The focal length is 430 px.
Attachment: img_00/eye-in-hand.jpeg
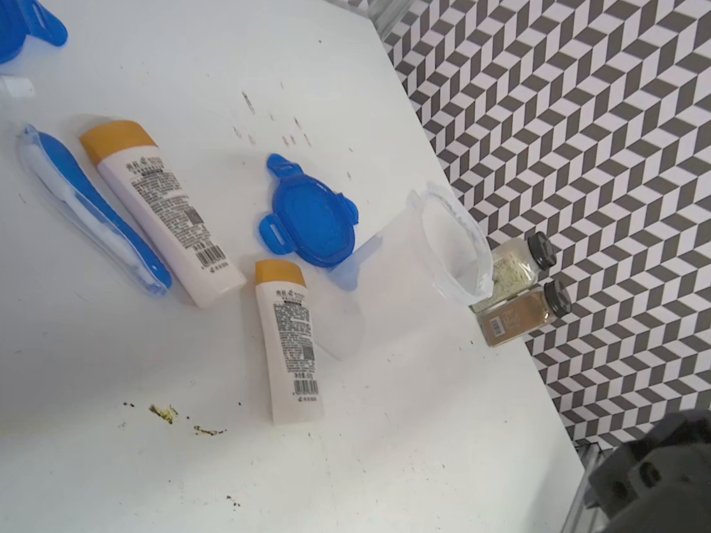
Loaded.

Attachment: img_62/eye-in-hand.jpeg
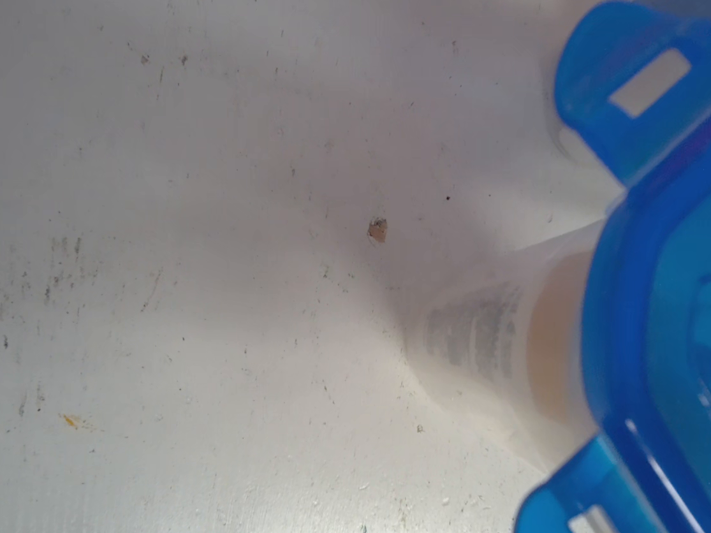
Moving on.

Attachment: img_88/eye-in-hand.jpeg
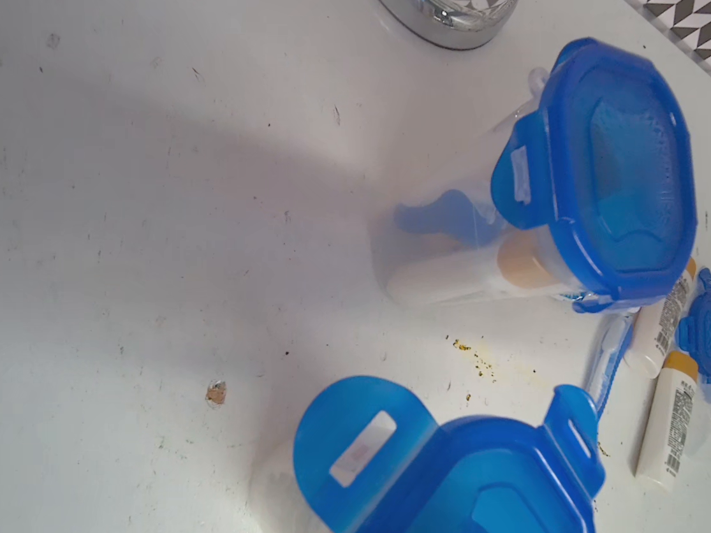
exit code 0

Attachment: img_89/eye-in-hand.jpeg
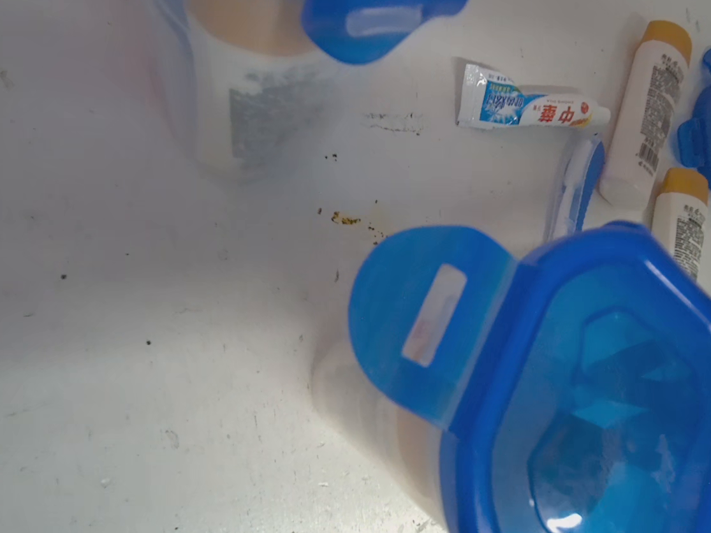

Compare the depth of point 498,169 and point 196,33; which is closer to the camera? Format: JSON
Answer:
{"answer": "point 196,33"}
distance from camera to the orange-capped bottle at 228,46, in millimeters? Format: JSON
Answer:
{"answer_mm": 105}
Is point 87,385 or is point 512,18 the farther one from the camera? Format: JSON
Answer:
{"answer": "point 512,18"}
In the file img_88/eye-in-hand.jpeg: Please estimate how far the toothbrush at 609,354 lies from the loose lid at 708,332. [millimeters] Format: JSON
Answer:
{"answer_mm": 165}
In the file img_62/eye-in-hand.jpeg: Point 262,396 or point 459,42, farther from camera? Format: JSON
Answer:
{"answer": "point 459,42"}
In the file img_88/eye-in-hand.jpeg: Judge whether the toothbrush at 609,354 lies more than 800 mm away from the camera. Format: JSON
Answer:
{"answer": false}
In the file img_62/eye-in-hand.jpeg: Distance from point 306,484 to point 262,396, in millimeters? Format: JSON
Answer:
{"answer_mm": 44}
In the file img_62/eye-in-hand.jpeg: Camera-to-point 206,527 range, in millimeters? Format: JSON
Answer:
{"answer_mm": 182}
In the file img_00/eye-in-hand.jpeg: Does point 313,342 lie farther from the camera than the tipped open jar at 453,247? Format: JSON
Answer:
{"answer": true}
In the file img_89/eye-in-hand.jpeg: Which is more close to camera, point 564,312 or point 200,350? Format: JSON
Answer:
{"answer": "point 564,312"}
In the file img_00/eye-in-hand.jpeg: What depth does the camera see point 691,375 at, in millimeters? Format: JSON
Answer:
{"answer_mm": 536}
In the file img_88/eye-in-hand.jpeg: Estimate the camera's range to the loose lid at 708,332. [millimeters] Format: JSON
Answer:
{"answer_mm": 411}
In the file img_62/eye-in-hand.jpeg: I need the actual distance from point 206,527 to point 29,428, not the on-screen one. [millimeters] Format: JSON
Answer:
{"answer_mm": 80}
